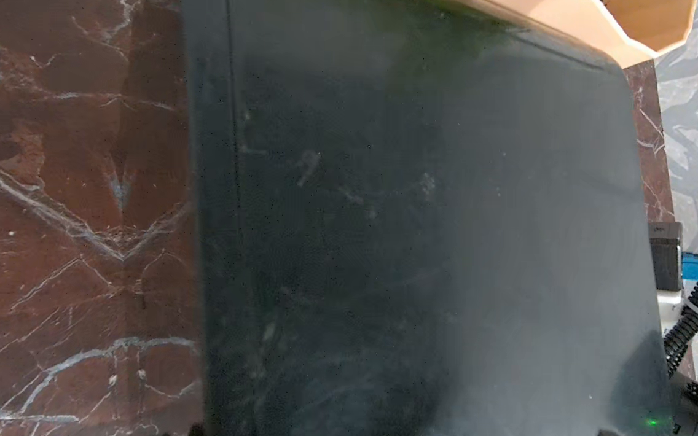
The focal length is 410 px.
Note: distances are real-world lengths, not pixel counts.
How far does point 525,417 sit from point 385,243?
0.226 ft

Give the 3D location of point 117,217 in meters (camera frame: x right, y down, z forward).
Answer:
(-0.125, 0.000, 0.237)

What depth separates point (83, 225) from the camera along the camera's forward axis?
22.9 cm

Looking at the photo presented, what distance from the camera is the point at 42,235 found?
0.220m

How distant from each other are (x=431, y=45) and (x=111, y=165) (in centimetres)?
19.1

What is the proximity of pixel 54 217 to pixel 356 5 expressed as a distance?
19.3 centimetres

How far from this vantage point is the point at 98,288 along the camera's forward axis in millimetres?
229

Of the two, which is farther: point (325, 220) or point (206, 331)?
point (325, 220)

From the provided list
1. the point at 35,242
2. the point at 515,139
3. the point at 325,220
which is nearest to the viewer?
the point at 325,220

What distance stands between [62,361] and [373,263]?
0.195 meters

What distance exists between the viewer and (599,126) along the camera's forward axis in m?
0.165

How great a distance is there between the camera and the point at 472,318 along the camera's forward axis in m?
0.121

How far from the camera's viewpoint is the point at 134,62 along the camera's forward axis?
0.251 metres

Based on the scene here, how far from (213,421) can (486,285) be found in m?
0.087

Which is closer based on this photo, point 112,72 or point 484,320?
point 484,320

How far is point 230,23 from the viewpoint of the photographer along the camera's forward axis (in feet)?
0.327

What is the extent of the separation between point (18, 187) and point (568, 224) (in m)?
0.257

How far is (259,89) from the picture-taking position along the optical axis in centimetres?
10.0

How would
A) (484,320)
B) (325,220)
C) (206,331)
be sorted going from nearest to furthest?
(206,331) < (325,220) < (484,320)

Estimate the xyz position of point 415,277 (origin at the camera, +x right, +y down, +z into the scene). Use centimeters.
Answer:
(1.9, 1.5, 11.2)

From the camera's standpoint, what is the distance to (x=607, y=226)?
0.558 feet

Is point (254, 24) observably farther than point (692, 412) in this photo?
No

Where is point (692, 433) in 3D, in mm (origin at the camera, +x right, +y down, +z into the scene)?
(208, 122, 233)
